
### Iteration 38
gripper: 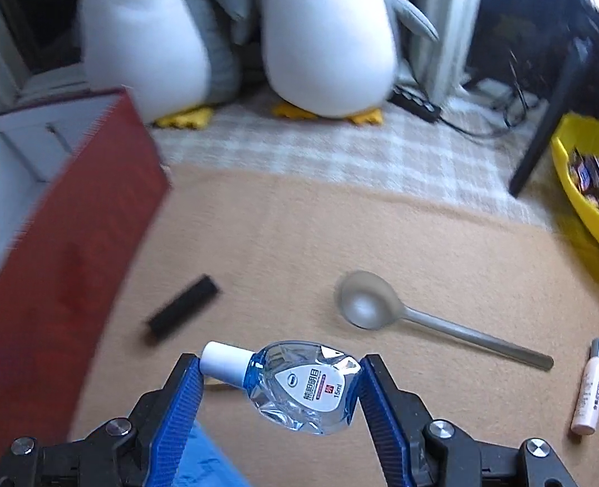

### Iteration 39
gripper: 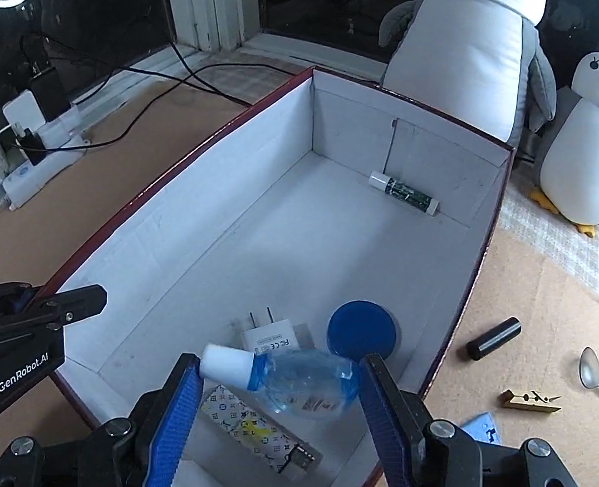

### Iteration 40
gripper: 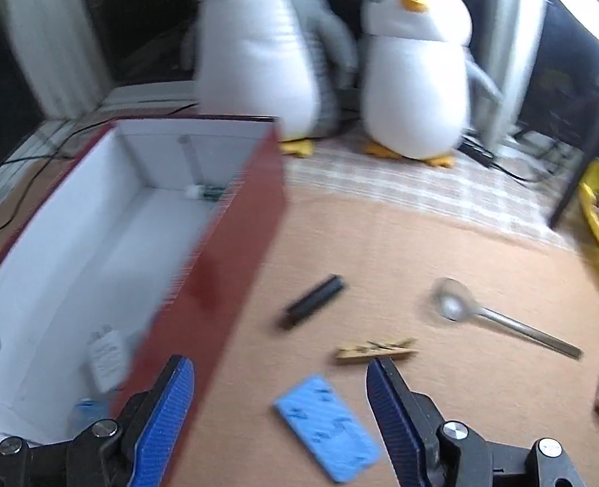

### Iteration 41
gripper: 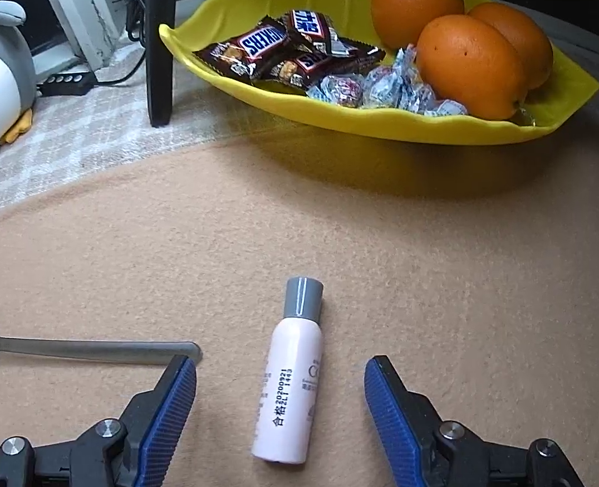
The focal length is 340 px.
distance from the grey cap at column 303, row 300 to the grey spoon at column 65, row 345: 0.121 m
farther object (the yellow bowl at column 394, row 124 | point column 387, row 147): point column 387, row 147
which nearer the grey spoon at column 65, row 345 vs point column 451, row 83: the grey spoon at column 65, row 345
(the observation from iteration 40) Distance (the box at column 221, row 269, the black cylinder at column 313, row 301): 0.082 m
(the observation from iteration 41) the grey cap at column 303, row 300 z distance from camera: 0.134 m
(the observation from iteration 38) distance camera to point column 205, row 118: 0.327 m
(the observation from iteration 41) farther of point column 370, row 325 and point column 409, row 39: point column 409, row 39
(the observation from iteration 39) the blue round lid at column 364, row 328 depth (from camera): 0.238 m
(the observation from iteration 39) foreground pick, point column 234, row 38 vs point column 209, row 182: point column 209, row 182
